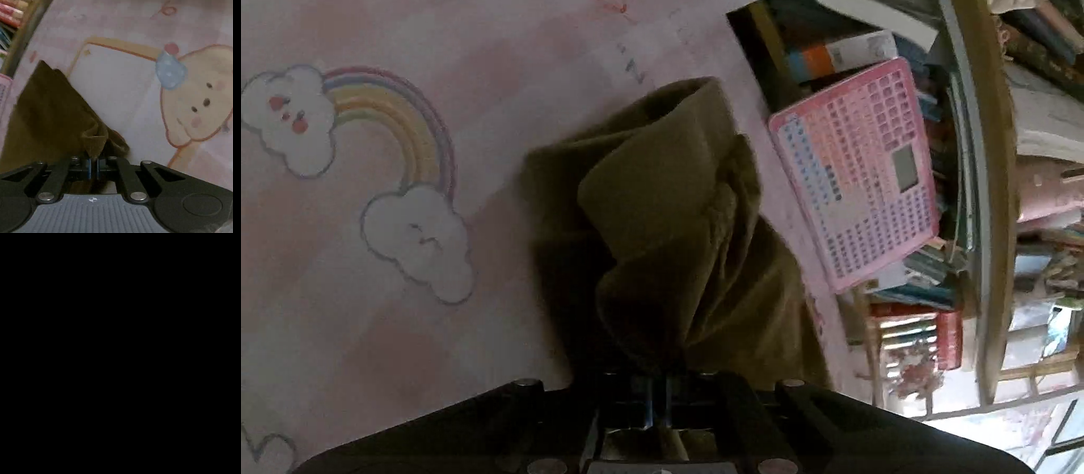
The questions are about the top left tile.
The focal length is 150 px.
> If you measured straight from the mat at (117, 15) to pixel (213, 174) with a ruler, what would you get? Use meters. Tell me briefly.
Best guess: 0.218 m.
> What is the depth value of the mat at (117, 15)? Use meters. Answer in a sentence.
The mat at (117, 15) sits about 0.189 m away.
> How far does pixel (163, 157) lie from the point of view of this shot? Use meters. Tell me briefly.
Roughly 0.127 m.
